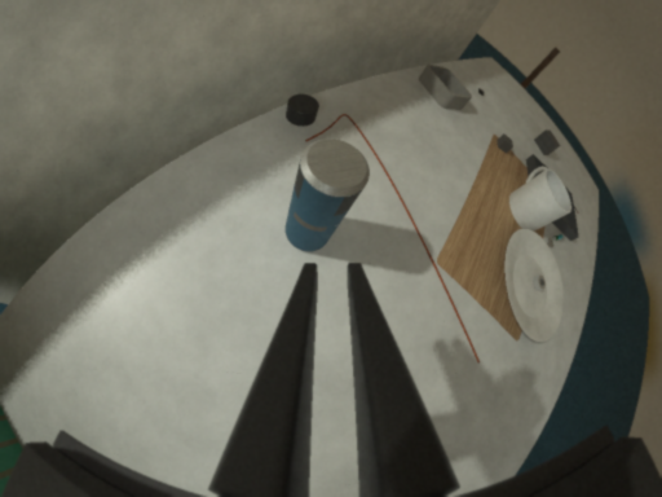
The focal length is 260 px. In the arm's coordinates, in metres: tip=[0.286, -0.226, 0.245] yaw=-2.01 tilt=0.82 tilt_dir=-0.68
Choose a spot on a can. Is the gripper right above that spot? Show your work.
Can: pixel (323, 192)
Where the gripper would land if lowered vertically: (292, 310)
Gap right in the picture ≈ 0.005 m
Gap up in the picture ≈ 0.067 m
Picture right, in the arm's axes = (cos(yaw), sin(yaw)) = (cos(-2.01), sin(-2.01)) = (-0.425, -0.905)
Picture up, in the arm's axes = (-sin(yaw), cos(yaw)) = (0.905, -0.425)
Move = gap right · picture right + gap up · picture up = 0.005 · (-0.425, -0.905) + 0.067 · (0.905, -0.425) = (0.059, -0.033) m
Target = tip + move = (0.286, -0.226) + (0.059, -0.033) = (0.345, -0.259) m
Distance to move = √(0.059² + (-0.033)²) = 0.068 m
Lined up (within 0.02 m)? 0.068 ≥ 0.02, so no
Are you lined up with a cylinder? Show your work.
Cylinder: pixel (301, 110)
Where the gripper would land if lowered vertically: (292, 310)
Gap right in the picture ≈ -0.005 m (as if seen from straight overhead; perspective puts the point's pixel right of the landing spot)
Gap up in the picture ≈ 0.262 m
Picture right, in the arm's axes = (cos(yaw), sin(yaw)) = (cos(-2.01), sin(-2.01)) = (-0.425, -0.905)
Picture up, in the arm's axes = (-sin(yaw), cos(yaw)) = (0.905, -0.425)
Move = gap right · picture right + gap up · picture up = -0.005 · (-0.425, -0.905) + 0.262 · (0.905, -0.425) = (0.239, -0.107) m
Target = tip + move = (0.286, -0.226) + (0.239, -0.107) = (0.525, -0.333) m
Distance to move = √(0.239² + (-0.107)²) = 0.262 m
Lined up (within 0.02 m)? 0.262 ≥ 0.02, so no
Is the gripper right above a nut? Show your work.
Nut: pixel (539, 282)
Where the gripper would land if lowered vertically: (292, 310)
Gap right in the picture ≈ 0.420 m
Gap up in the picture ≈ 0.030 m
Picture right, in the arm's axes = (cos(yaw), sin(yaw)) = (cos(-2.01), sin(-2.01)) = (-0.425, -0.905)
Picture up, in the arm's axes = (-sin(yaw), cos(yaw)) = (0.905, -0.425)
Move = gap right · picture right + gap up · picture up = 0.420 · (-0.425, -0.905) + 0.030 · (0.905, -0.425) = (-0.151, -0.393) m
Target = tip + move = (0.286, -0.226) + (-0.151, -0.393) = (0.135, -0.619) m
Distance to move = √((-0.151)² + (-0.393)²) = 0.421 m
Lined up (within 0.02 m)? 0.421 ≥ 0.02, so no
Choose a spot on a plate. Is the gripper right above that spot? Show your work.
Plate: pixel (520, 278)
Where the gripper would land if lowered vertically: (292, 310)
Gap right in the picture ≈ 0.376 m
Gap up in the picture ≈ 0.042 m
Picture right, in the arm's axes = (cos(yaw), sin(yaw)) = (cos(-2.01), sin(-2.01)) = (-0.425, -0.905)
Picture up, in the arm's axes = (-sin(yaw), cos(yaw)) = (0.905, -0.425)
Move = gap right · picture right + gap up · picture up = 0.376 · (-0.425, -0.905) + 0.042 · (0.905, -0.425) = (-0.122, -0.358) m
Target = tip + move = (0.286, -0.226) + (-0.122, -0.358) = (0.164, -0.584) m
Distance to move = √((-0.122)² + (-0.358)²) = 0.378 m
Lined up (within 0.02 m)? 0.378 ≥ 0.02, so no
